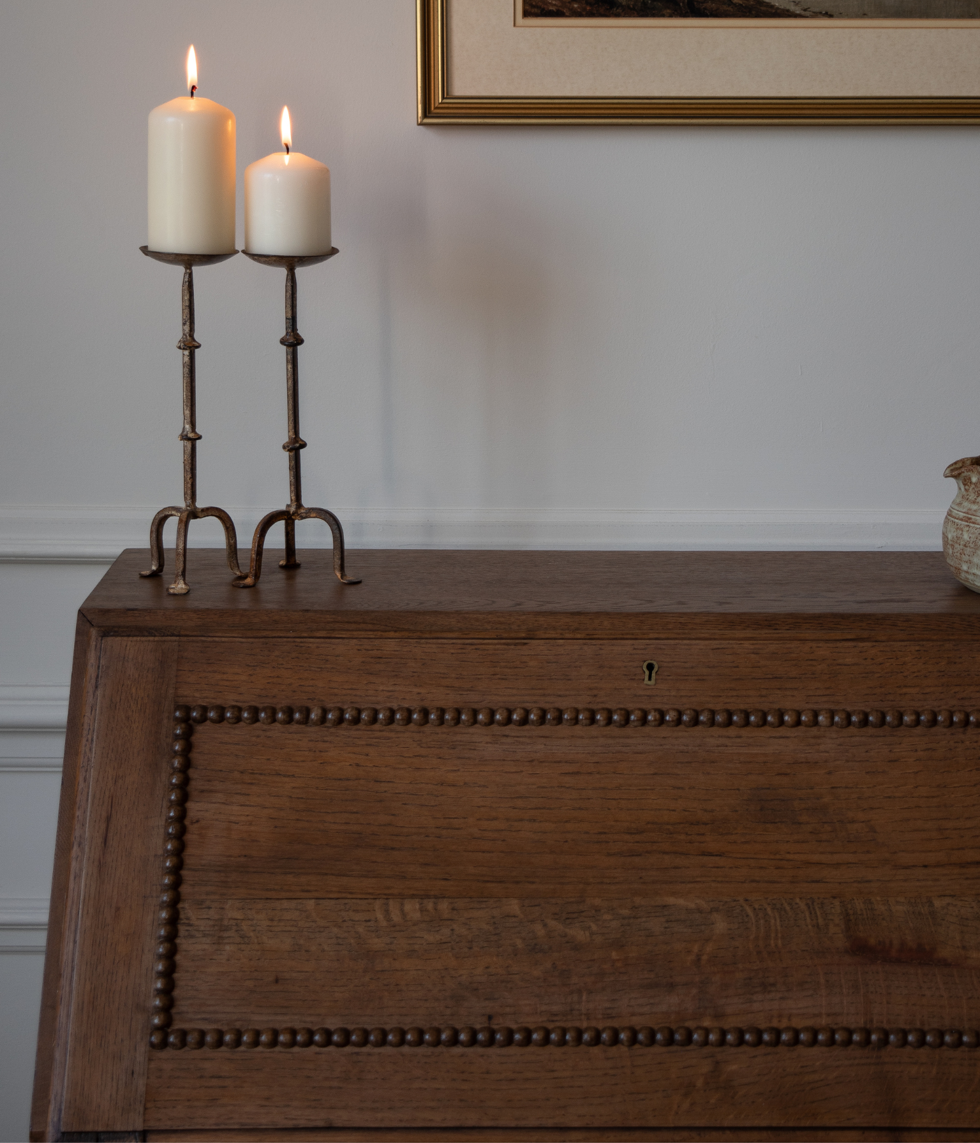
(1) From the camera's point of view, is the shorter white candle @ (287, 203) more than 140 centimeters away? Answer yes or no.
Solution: No.
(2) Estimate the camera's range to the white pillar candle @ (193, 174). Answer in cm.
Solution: 102.6 centimeters.
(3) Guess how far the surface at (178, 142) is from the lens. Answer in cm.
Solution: 102.1 centimeters.
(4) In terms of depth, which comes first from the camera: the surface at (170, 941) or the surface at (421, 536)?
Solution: The surface at (170, 941).
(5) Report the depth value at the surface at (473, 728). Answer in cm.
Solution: 101.7 centimeters.
